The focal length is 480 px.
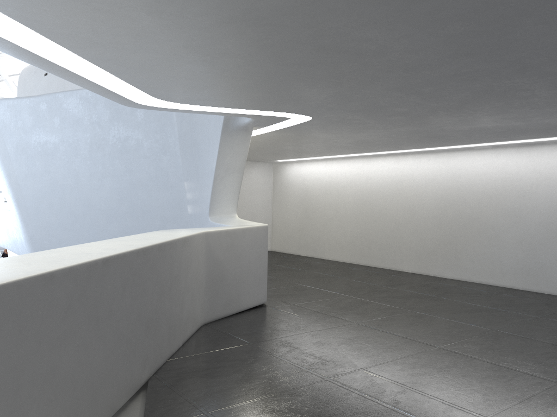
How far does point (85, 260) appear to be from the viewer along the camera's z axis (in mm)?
4428

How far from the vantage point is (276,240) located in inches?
822

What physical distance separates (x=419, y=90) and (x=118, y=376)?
215 inches

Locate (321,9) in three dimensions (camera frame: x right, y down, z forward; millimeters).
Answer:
(357, -1647, 3986)

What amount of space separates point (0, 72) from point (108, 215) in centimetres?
3414

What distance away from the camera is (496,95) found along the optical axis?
7.20 meters

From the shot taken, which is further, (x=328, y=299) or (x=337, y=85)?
(x=328, y=299)

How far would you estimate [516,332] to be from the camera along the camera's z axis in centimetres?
856

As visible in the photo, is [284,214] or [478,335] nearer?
[478,335]

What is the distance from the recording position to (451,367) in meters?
6.65

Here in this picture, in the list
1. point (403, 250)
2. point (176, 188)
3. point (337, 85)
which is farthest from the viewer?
point (403, 250)

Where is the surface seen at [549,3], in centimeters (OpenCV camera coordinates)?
(223, -169, 396)

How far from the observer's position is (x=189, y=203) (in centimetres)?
1388

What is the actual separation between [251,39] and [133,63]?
1.52 meters

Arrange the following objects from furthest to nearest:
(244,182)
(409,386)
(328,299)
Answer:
1. (244,182)
2. (328,299)
3. (409,386)

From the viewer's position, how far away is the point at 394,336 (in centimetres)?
812

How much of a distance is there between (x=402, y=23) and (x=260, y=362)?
4678 mm

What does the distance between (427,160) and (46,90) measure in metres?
25.8

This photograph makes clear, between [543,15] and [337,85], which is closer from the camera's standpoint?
[543,15]

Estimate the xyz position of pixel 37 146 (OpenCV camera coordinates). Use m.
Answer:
(-8.44, -2.18, 16.92)

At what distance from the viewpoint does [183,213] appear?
14150 millimetres

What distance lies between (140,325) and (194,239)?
2.42 m

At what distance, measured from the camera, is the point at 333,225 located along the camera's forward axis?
18.2 meters
